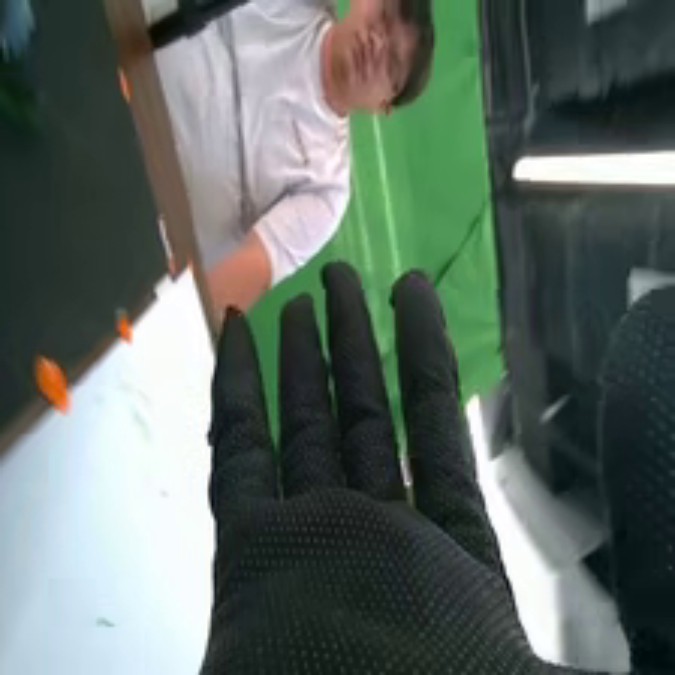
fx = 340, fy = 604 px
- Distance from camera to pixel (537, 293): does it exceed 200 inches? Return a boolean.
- false
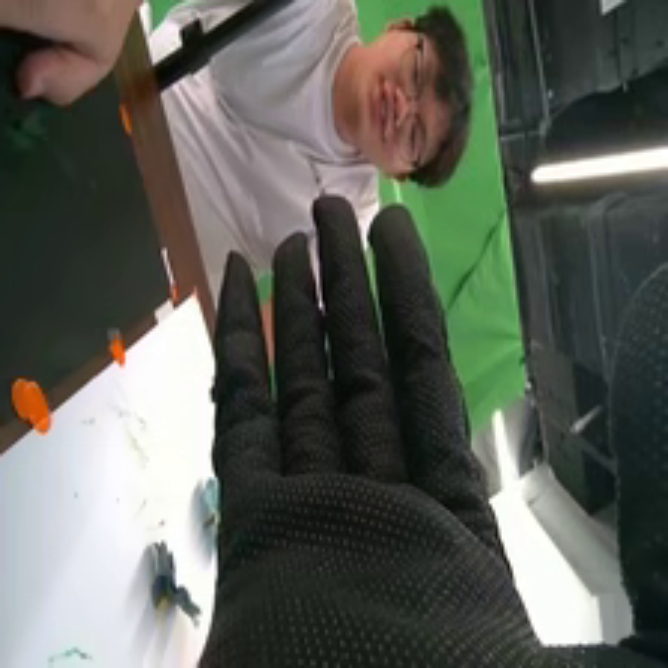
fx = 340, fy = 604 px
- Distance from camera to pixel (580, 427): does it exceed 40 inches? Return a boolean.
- true
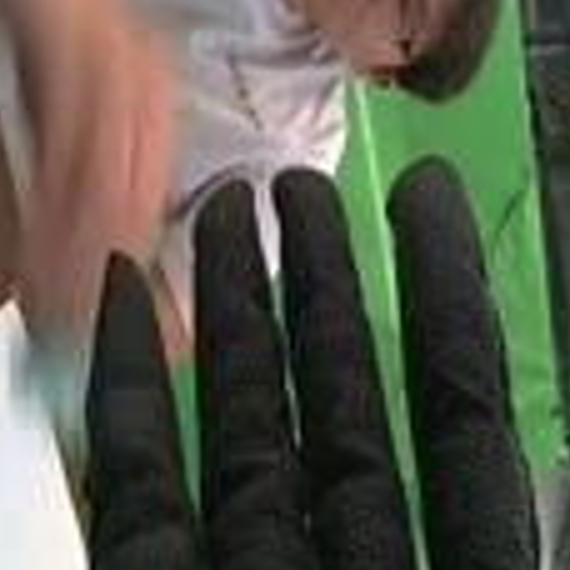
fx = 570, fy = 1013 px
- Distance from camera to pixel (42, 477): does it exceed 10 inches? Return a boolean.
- true
